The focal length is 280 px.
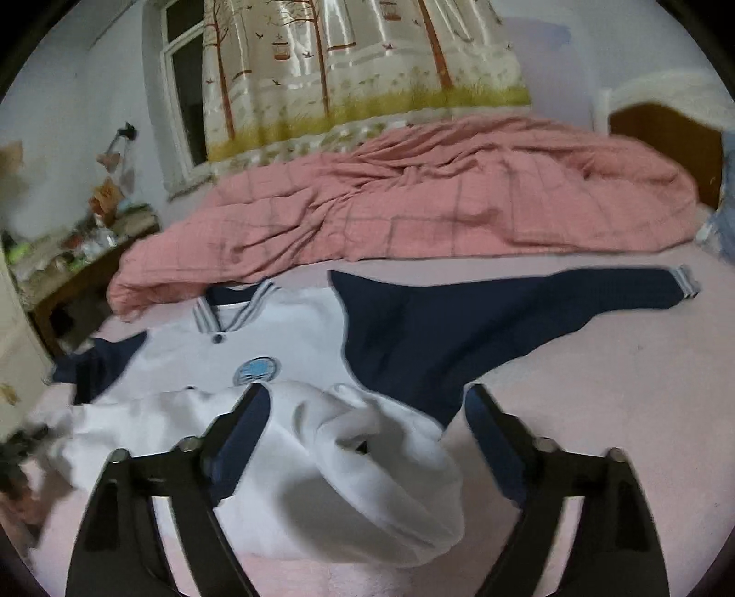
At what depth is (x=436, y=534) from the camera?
0.383 ft

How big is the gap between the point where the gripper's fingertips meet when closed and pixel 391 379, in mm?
139

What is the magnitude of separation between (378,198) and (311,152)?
69.1 centimetres

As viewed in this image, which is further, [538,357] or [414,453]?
[538,357]

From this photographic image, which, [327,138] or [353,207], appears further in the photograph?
[327,138]

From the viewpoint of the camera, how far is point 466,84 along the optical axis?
0.75m

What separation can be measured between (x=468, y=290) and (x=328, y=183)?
472mm

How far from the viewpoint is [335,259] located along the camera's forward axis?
57.5 centimetres

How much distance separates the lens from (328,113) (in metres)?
0.91

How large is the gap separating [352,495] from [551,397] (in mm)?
187

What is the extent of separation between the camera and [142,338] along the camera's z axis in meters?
0.44

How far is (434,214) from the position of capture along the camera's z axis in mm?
458

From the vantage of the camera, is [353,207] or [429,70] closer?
[353,207]

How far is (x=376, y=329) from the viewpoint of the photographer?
31.8cm

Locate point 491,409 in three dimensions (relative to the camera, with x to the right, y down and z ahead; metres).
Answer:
(0.043, 0.034, 0.086)

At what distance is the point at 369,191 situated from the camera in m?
0.57

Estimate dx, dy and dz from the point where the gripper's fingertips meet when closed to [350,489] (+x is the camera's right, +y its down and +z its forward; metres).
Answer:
(-0.009, 0.062, 0.003)

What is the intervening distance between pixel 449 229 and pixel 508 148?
0.22 m

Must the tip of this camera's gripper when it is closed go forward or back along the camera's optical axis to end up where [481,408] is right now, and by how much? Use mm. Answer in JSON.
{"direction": "back", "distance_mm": 39}

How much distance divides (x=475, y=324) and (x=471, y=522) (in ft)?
0.67

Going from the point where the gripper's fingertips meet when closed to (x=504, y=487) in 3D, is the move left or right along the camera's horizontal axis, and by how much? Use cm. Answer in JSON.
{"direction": "right", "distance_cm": 4.1}

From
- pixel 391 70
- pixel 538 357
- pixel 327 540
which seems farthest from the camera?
pixel 391 70

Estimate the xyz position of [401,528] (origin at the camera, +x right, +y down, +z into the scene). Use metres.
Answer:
(0.019, 0.117, 0.117)

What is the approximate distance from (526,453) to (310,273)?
0.52 meters

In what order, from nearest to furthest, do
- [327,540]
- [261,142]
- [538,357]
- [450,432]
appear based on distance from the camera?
[327,540] < [450,432] < [538,357] < [261,142]

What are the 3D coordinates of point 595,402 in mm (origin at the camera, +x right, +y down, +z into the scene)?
(202, 82, 177)

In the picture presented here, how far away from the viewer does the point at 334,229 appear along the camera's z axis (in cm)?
56.0
